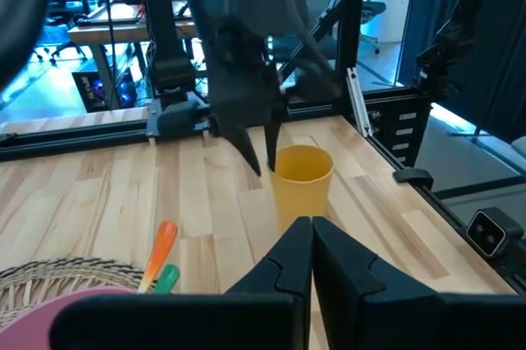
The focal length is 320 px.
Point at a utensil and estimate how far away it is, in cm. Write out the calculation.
Location: (168, 228)
Opposite edges: (149, 286), (170, 222)
Size in pixels = √((170 − 149)² + (286 − 222)²) = 67 px
Physical size ≈ 5.7 cm
Distance = focal length × physical size ÷ size in pixels = 320 × 5.7 ÷ 67 = 27.2 cm
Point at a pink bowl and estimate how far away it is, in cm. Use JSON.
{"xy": [22, 332], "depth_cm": 25.0}
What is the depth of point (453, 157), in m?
2.179
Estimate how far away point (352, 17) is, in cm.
61.8
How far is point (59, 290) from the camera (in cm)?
35.6
